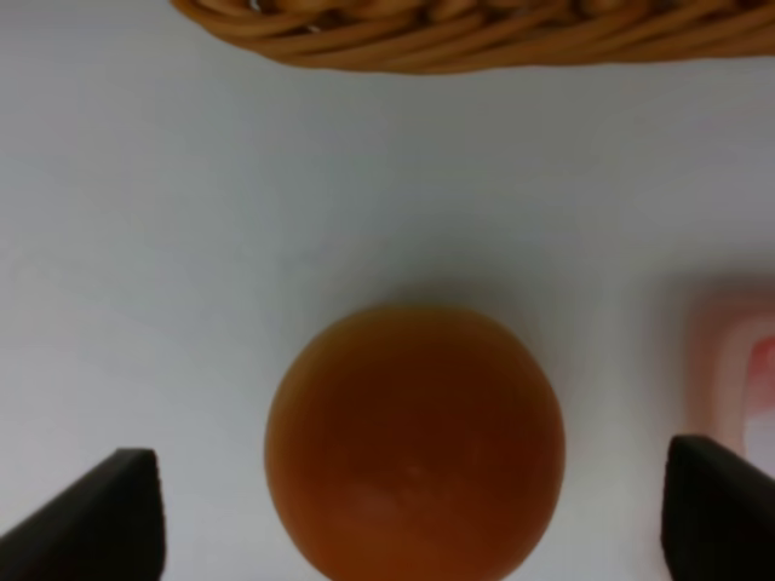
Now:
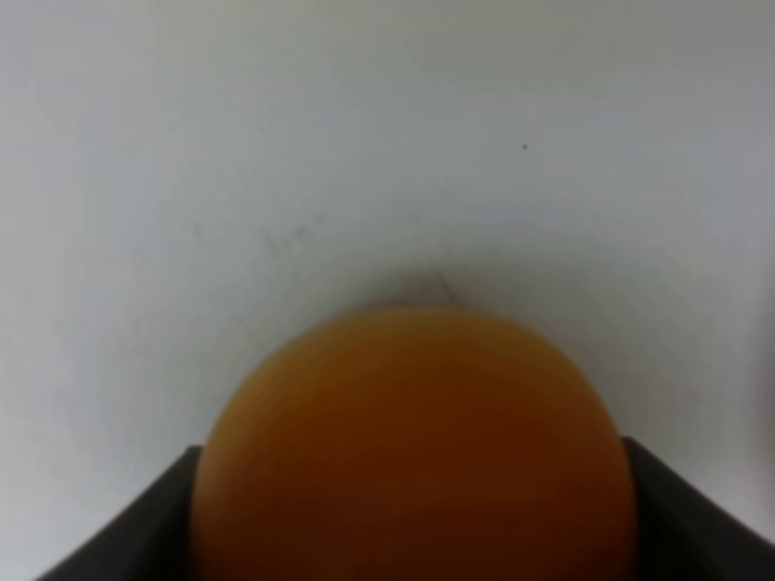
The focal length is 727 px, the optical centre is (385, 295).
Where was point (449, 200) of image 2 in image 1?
[404, 232]
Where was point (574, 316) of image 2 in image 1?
[494, 313]
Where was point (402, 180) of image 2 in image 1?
[371, 219]
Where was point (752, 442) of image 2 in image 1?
[626, 404]
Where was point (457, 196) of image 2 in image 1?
[409, 230]
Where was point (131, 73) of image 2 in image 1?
[187, 149]
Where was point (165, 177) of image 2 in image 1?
[209, 219]
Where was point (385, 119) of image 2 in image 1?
[358, 177]
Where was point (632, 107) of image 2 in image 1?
[529, 167]
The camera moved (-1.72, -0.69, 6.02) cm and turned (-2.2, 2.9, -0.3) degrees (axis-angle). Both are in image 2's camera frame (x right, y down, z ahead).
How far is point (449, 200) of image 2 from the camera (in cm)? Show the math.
In image 1: (404, 232)
Lens distortion: small
With the camera's turn undone = (404, 232) rotated by (2.2, -2.9, 0.3) degrees = (368, 204)
Parallax in x = 368 - 449 = -81 px
Pixels from centre = 368 - 385 = -17 px
Depth = (focal length × move right - pixels from centre × move ahead) / parallax = (727 × (-1.72) - (-17) × 6.02) / (-81) = (-1250.44 - (-102.34)) / (-81) = -1148.1 / (-81) = 14.2 cm
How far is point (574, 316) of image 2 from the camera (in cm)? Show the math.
In image 1: (494, 313)
Lens distortion: small
With the camera's turn undone = (494, 313) rotated by (2.2, -2.9, 0.3) degrees = (457, 286)
Parallax in x = 457 - 574 = -117 px
Pixels from centre = 457 - 385 = 72 px
Depth = (focal length × move right - pixels from centre × move ahead) / parallax = (727 × (-1.72) - 72 × 6.02) / (-117) = (-1250.44 - 433.44) / (-117) = -1683.88 / (-117) = 14.4 cm
